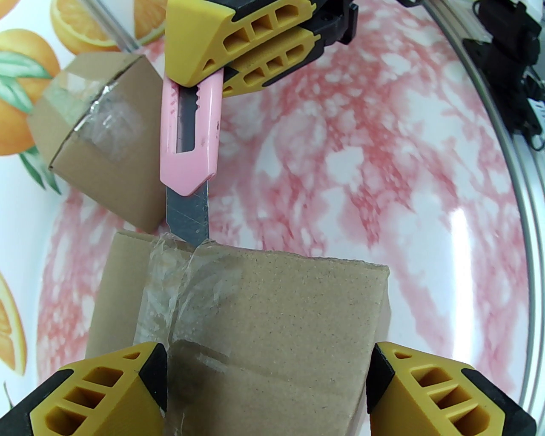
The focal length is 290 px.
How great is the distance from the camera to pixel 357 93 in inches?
12.54

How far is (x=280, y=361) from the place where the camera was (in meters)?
0.080

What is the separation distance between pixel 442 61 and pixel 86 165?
0.460 m

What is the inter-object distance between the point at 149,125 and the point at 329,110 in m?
0.205

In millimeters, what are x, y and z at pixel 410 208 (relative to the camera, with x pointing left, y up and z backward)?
(-140, 10, -251)

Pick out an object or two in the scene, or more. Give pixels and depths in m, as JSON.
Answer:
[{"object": "pink box cutter", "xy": [191, 127], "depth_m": 0.108}, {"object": "blade", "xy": [187, 216], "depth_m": 0.108}]

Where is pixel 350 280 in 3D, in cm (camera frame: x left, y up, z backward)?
(-2.6, -1.8, -8.3)

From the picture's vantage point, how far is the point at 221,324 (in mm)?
92

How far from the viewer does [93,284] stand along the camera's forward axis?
33.9 cm

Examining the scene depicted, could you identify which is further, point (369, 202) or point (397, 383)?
point (369, 202)

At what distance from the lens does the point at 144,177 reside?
0.275m

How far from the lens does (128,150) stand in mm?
242

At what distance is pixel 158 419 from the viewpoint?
7.3cm

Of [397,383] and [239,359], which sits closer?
[397,383]

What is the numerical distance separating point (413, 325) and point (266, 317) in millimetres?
191

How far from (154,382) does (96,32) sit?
0.763 metres

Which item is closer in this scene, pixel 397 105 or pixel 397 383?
pixel 397 383

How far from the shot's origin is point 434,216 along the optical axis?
241 mm
